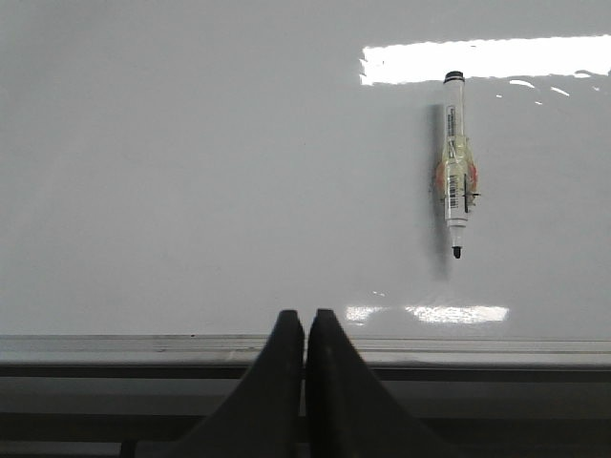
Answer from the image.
does the spot at (520,149) sit further than 7 inches away from the lens
Answer yes or no. Yes
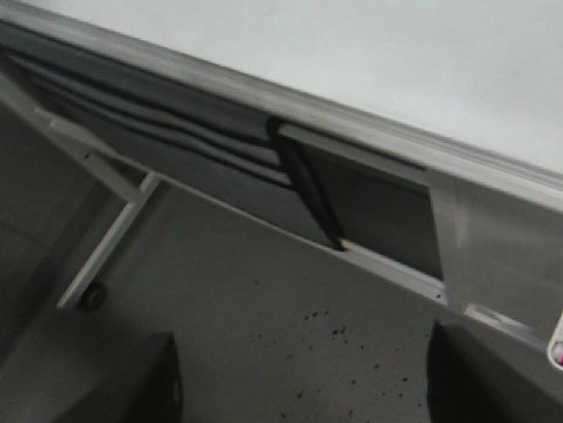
does the spot at (267,313) sit further than 62 inches away from the lens
Answer yes or no. No
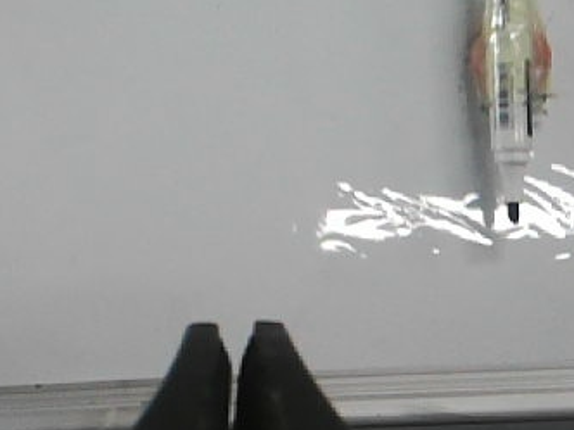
does the spot at (12,173) sit further than 6 inches away from the lens
Answer yes or no. Yes
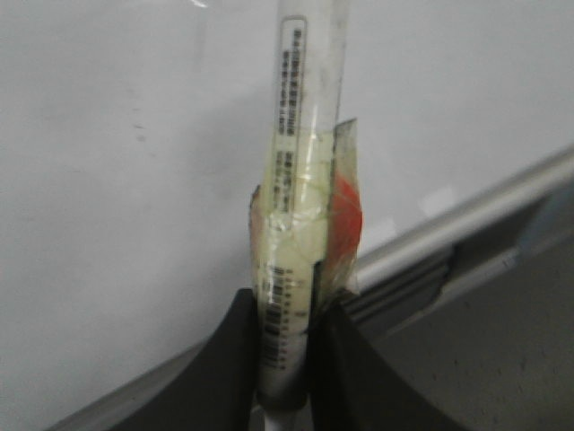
does the spot at (504,407) sit further than 10 inches away from the lens
Answer yes or no. Yes
